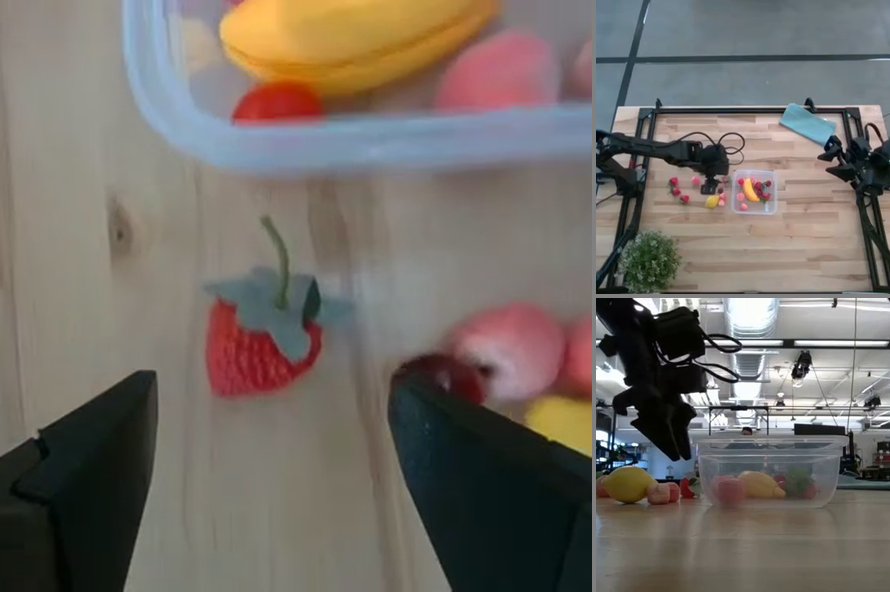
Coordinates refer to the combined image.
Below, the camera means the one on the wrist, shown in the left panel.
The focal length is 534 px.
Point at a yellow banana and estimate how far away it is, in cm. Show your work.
Location: (354, 38)
Edge pixels: (224, 49), (455, 49)
Size in pixels = 455 - 224 = 231 px
True size ~ 6.3 cm
Depth = focal length * true size / size in pixels = 534 * 6.3 / 231 = 14.6 cm
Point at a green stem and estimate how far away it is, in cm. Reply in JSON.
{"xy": [283, 263], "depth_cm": 15.6}
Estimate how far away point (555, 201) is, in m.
0.154
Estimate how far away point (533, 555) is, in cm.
6.4
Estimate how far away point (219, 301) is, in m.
0.141
